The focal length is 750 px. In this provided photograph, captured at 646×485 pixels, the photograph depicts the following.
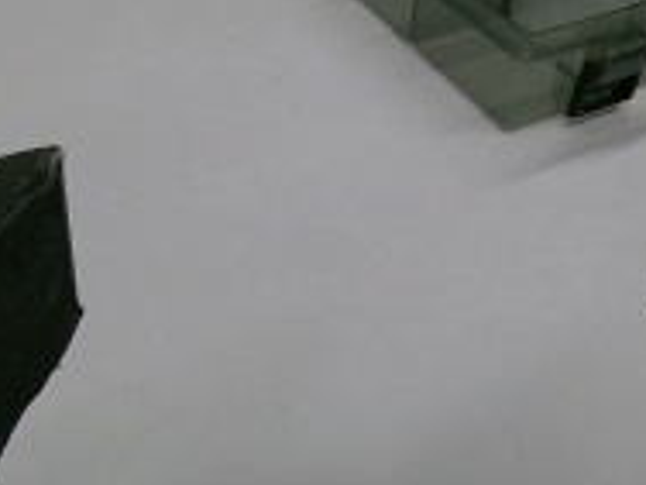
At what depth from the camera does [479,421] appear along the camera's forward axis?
7.30 inches

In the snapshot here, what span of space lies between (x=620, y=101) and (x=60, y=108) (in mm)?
206

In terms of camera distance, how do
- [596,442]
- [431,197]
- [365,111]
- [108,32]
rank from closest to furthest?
[596,442], [431,197], [365,111], [108,32]

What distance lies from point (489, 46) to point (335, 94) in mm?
60

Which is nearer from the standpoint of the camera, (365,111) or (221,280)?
(221,280)

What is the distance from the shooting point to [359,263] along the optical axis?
0.723 feet

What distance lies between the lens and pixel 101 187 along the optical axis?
23.9cm

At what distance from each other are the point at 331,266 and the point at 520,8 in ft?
0.477

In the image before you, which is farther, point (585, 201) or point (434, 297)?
point (585, 201)

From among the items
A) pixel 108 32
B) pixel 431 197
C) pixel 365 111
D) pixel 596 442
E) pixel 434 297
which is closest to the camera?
pixel 596 442

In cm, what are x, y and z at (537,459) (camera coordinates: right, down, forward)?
(5.0, 5.0, 17.9)

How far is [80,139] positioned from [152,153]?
0.027 meters

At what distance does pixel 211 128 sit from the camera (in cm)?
26.1

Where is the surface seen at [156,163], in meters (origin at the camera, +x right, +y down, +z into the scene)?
(-0.056, -0.027, 0.248)

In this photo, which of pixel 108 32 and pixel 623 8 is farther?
pixel 108 32

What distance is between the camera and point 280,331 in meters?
0.202

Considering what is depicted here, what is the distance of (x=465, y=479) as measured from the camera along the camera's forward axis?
17.5 centimetres

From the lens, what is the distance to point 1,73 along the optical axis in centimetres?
28.3

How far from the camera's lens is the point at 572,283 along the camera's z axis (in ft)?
0.711

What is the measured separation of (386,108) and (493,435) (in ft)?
0.434

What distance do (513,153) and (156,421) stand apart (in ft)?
0.488

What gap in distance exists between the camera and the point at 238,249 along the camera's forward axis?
0.730ft

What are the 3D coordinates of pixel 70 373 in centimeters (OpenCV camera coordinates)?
(-6.4, 3.3, 19.1)
